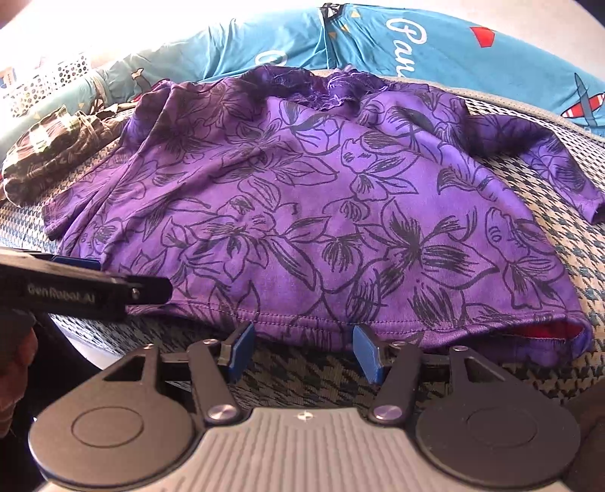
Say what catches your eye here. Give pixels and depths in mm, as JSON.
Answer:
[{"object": "teal cloth", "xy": [453, 41], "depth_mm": 376}]

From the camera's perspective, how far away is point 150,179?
0.28 m

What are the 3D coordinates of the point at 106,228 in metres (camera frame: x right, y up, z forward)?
(-0.202, 0.036, 0.237)

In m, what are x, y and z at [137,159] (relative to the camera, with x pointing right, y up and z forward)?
(-0.205, 0.128, 0.288)

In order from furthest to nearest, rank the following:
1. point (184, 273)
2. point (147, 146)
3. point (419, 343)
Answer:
1. point (147, 146)
2. point (184, 273)
3. point (419, 343)

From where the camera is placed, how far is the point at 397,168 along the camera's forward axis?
8.66 inches

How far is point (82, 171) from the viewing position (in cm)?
36.0

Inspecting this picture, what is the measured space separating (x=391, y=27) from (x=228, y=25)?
360 mm

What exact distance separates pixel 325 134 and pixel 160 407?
0.28m

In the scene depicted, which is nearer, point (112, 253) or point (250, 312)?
point (250, 312)

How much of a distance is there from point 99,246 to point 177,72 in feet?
1.90

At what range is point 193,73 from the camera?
54.2 cm

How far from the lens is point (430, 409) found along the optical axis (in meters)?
0.05

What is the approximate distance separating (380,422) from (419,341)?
10.1 cm

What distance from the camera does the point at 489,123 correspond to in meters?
0.25

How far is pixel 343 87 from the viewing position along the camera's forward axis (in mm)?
354

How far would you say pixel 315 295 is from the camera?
0.568 ft

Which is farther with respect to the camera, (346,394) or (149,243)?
(149,243)
